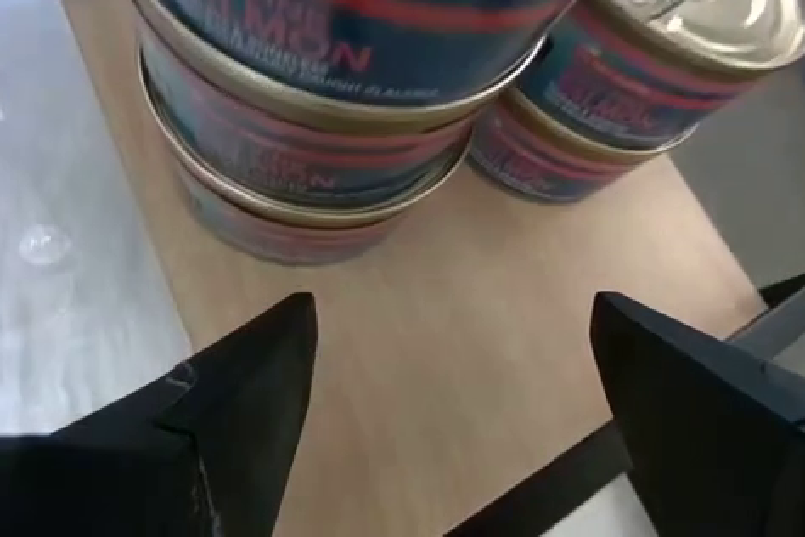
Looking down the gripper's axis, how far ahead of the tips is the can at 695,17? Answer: 46mm
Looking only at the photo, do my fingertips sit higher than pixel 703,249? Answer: No
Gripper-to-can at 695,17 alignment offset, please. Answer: Right 57mm, up 57mm
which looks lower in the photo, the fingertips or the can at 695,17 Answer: The fingertips
